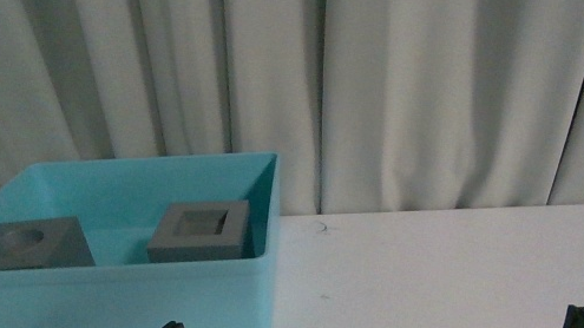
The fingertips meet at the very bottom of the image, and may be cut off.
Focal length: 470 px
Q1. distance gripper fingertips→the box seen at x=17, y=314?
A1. About 42.2 cm from the box seen at x=17, y=314.

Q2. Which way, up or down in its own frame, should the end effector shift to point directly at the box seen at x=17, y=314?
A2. It's down.

